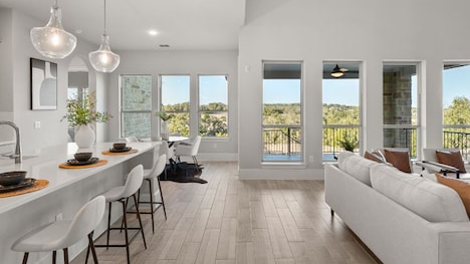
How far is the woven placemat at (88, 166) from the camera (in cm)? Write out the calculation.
Edge pixels: (58, 167), (107, 162)
Real size ≈ 38.4 cm
Size in pixels = √((107 − 58)² + (167 − 162)²) = 49 px
Focal length ≈ 300 px
Depth = focal length × real size / size in pixels = 300 × 38.4 / 49 = 235.1 cm
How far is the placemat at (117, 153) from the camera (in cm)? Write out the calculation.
Edge pixels: (101, 153), (137, 150)
Real size ≈ 37.4 cm
Size in pixels = √((137 − 101)² + (153 − 150)²) = 36 px
Depth = focal length × real size / size in pixels = 300 × 37.4 / 36 = 311.7 cm
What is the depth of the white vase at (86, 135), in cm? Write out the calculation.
Edge pixels: (84, 124), (84, 148)
Real size ≈ 24.5 cm
Size in pixels = 148 − 124 = 24 px
Depth = focal length × real size / size in pixels = 300 × 24.5 / 24 = 306.2 cm
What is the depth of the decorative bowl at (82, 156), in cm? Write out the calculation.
Edge pixels: (73, 157), (92, 156)
Real size ≈ 14.9 cm
Size in pixels = √((92 − 73)² + (157 − 156)²) = 19 px
Depth = focal length × real size / size in pixels = 300 × 14.9 / 19 = 235.3 cm
